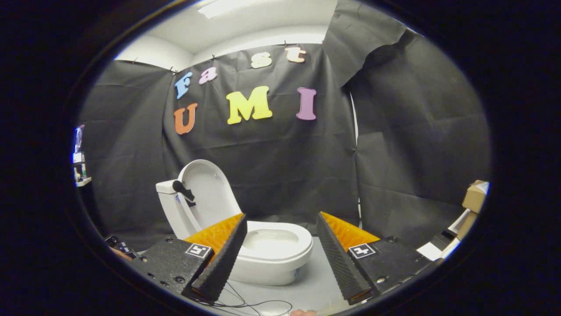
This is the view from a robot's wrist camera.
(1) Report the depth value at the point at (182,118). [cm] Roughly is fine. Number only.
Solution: 110
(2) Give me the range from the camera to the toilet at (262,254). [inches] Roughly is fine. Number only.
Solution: 16
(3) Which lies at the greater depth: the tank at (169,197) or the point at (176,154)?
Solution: point at (176,154)
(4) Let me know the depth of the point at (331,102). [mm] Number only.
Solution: 1003
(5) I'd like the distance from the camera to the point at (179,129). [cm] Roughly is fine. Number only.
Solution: 111
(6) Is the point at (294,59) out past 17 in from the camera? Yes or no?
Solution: Yes.
